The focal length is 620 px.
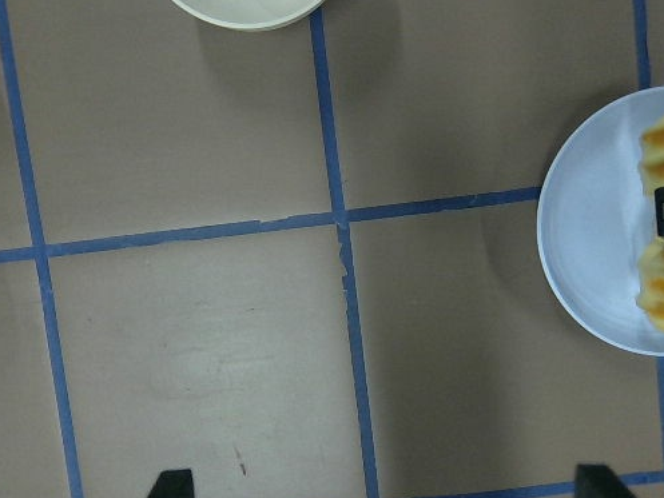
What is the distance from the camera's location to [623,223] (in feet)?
1.569

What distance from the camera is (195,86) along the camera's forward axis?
1.565ft

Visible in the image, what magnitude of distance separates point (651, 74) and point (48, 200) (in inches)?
18.67

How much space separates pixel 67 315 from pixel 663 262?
1.456ft

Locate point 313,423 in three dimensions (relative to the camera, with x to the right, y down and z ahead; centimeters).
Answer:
(-1.5, 14.1, 49.7)

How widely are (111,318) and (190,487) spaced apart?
0.376m

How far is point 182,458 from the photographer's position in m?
0.501

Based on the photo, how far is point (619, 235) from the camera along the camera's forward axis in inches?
18.86

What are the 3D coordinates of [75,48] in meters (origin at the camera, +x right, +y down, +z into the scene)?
(-0.196, -0.153, 0.476)

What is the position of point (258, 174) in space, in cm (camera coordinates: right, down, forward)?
(-5.7, -5.8, 48.2)

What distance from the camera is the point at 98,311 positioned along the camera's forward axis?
492 mm

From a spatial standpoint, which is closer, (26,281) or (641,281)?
(641,281)

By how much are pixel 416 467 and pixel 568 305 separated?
0.582 feet

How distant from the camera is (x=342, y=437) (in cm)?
49.7

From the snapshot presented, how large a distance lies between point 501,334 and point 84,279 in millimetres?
332

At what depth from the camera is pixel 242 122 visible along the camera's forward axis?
18.85 inches

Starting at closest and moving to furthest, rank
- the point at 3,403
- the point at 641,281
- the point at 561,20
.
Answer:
1. the point at 641,281
2. the point at 561,20
3. the point at 3,403

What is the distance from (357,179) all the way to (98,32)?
227mm

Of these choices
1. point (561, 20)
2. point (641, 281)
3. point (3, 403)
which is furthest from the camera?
point (3, 403)

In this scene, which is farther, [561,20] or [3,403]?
[3,403]

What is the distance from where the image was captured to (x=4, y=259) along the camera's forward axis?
0.490 m

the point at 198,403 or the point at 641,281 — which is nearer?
the point at 641,281

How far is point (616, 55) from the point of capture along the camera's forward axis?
471 millimetres
